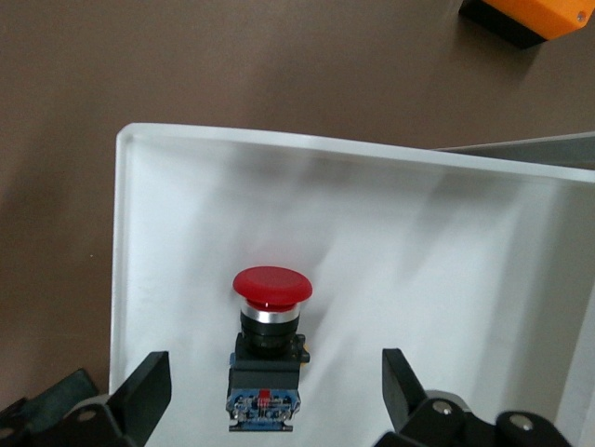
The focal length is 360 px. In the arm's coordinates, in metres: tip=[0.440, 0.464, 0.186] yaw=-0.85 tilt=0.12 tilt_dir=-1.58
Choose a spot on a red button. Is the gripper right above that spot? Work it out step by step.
Red button: at (270, 345)
Spot straight below the gripper: (274, 335)
Error right in the picture ~ -0.002 m
Error up in the picture ~ -0.006 m
Picture right, in the arm's axes = (cos(yaw), sin(yaw)) = (cos(-0.85), sin(-0.85)) = (0.660, -0.751)
Picture up, in the arm's axes = (-sin(yaw), cos(yaw)) = (0.751, 0.660)
Move = error right * picture right + error up * picture up = -0.002 * (0.660, -0.751) + (-0.006) * (0.751, 0.660) = (-0.006, -0.002) m
Target = tip + move = (0.440, 0.464) + (-0.006, -0.002) = (0.434, 0.462) m
Length of the move = sqrt((-0.006)**2 + (-0.002)**2) = 0.006 m
Lined up (within 0.02 m)? 0.006 < 0.02, so yes
